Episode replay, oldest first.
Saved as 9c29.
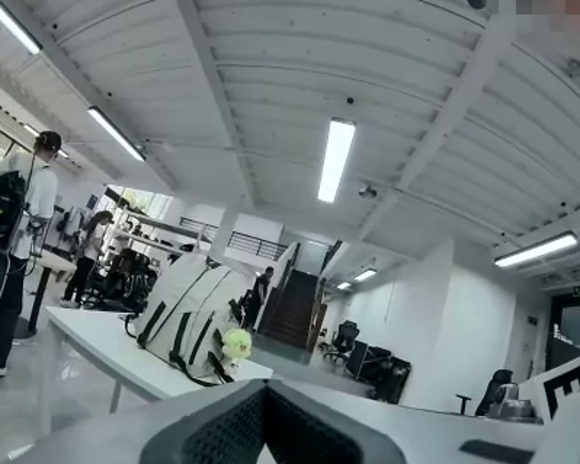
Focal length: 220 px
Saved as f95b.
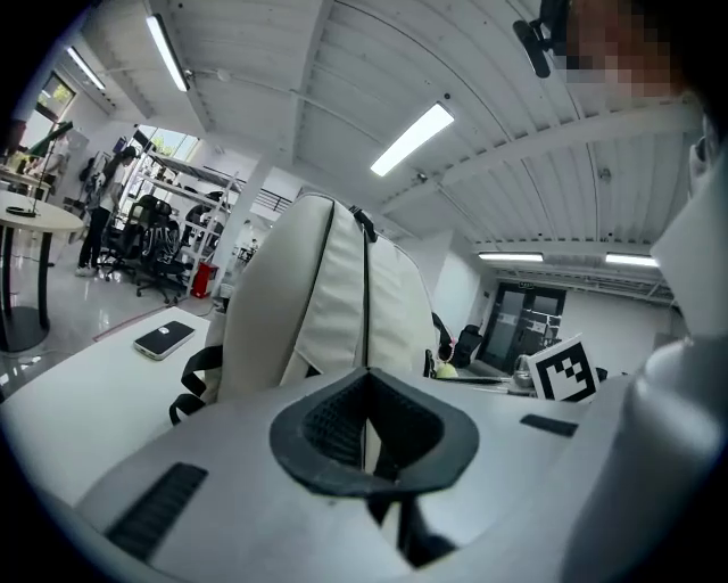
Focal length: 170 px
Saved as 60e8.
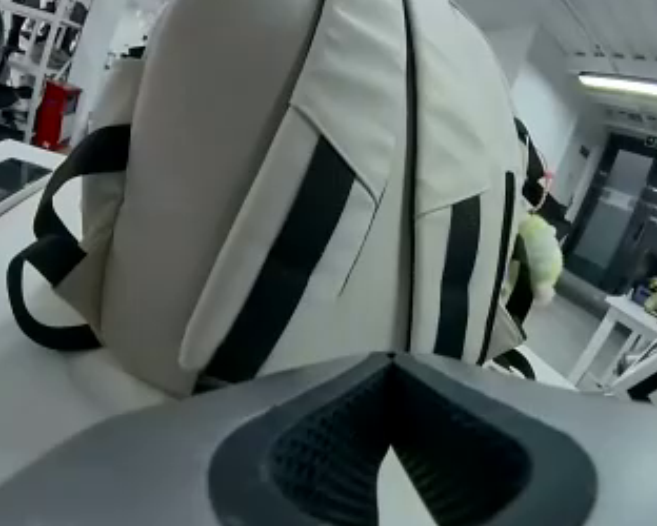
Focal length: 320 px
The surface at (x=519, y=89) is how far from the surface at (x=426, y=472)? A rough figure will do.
3.7 meters

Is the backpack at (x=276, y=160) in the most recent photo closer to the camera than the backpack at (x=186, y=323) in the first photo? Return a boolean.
true

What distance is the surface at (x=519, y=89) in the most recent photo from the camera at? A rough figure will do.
2.6 meters

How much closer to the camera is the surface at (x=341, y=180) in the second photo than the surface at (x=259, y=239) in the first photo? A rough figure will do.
1.5 meters

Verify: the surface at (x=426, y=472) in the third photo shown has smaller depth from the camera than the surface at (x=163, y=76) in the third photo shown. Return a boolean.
true

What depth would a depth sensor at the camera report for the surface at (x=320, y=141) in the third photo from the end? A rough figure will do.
2.5 meters

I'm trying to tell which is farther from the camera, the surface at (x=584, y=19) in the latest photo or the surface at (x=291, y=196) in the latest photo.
the surface at (x=584, y=19) in the latest photo

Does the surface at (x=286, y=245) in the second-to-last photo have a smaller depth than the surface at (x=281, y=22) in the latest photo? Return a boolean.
false

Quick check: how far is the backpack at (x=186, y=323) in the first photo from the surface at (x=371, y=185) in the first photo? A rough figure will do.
2.7 meters

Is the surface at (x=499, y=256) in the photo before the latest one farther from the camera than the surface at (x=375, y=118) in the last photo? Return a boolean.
true

